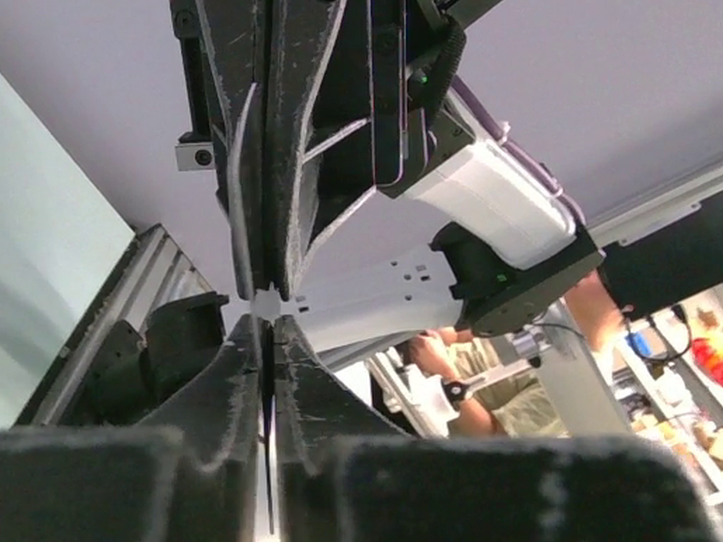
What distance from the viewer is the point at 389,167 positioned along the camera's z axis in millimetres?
196

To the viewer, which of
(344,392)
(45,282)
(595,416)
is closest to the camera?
(344,392)

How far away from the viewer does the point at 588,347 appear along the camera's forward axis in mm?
1017

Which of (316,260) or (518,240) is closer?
(518,240)

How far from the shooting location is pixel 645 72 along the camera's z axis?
2.349ft

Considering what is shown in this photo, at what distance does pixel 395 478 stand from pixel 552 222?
1.435 feet

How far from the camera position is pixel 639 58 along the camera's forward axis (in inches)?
27.79

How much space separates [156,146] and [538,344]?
0.699 metres

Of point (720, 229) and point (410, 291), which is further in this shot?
point (720, 229)

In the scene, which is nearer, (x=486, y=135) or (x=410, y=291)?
(x=486, y=135)

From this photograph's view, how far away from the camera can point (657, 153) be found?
77.3cm

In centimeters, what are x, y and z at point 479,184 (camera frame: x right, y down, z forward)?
(7.1, -5.4, 38.7)

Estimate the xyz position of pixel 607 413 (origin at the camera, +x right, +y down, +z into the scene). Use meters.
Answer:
(0.381, 0.224, 1.020)

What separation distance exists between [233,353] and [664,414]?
4412 millimetres

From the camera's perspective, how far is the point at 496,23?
669 mm

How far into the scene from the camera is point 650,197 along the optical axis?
78.9 cm

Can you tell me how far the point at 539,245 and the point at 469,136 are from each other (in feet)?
0.499

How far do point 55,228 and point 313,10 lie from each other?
0.535m

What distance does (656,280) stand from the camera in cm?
94.5

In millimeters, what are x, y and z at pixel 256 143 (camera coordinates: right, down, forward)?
(-25, -30, 138)

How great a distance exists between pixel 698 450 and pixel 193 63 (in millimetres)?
4309

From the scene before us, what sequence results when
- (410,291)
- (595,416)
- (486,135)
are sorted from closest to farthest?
1. (486,135)
2. (410,291)
3. (595,416)

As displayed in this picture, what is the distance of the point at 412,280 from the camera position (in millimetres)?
509
